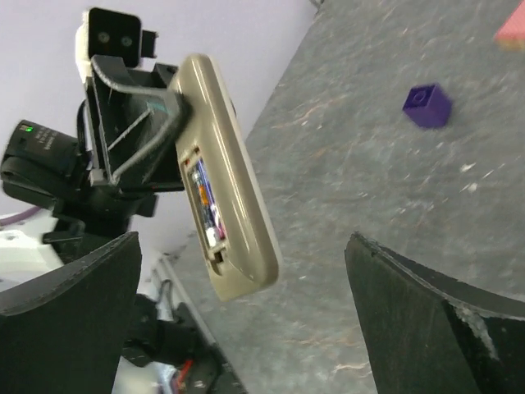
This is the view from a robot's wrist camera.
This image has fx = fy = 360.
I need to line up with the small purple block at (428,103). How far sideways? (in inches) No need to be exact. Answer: 8 to the right
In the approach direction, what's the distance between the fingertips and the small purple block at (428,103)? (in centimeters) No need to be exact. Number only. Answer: 23
